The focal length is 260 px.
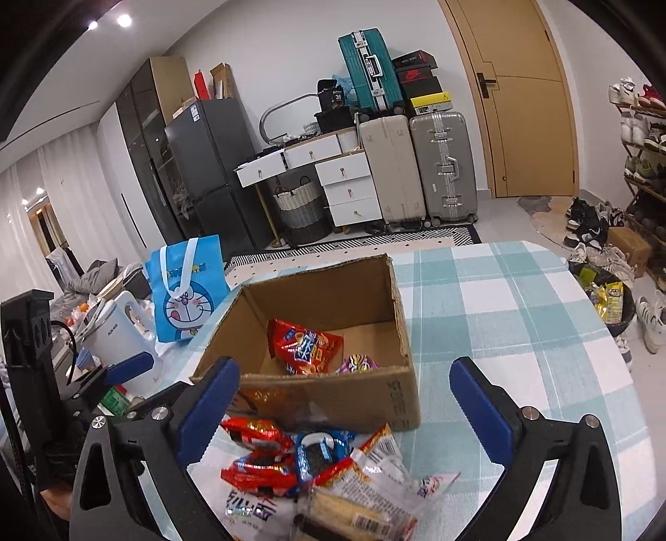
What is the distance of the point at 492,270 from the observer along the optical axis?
37.6 centimetres

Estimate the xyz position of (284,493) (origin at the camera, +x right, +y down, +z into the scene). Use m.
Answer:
(-0.049, 0.167, 0.154)

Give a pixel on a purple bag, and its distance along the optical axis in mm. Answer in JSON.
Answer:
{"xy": [358, 362], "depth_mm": 227}

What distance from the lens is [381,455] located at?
15.7 cm

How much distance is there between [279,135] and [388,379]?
231.5 cm

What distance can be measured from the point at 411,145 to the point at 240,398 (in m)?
1.64

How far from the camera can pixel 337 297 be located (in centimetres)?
32.7

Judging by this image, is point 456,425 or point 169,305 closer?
point 456,425

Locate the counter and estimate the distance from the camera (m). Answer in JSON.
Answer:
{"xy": [500, 316], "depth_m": 0.293}

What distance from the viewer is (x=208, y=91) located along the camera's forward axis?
1573 millimetres

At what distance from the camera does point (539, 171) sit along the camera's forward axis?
154.8 cm

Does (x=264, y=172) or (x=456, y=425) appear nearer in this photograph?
(x=456, y=425)

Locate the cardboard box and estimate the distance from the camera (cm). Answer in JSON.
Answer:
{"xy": [333, 387], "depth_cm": 17.5}

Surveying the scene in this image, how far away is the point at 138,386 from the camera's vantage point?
1.497ft

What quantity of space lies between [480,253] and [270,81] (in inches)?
89.03

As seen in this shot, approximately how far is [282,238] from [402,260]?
75.77 inches

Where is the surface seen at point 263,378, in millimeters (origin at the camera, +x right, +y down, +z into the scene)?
(-65, 71, 186)

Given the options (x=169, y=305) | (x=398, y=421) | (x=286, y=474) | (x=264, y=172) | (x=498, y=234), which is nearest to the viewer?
(x=286, y=474)

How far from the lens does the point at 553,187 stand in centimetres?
157.4

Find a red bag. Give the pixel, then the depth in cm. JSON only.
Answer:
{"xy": [306, 346], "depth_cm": 28.5}

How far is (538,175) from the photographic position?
156.9 cm
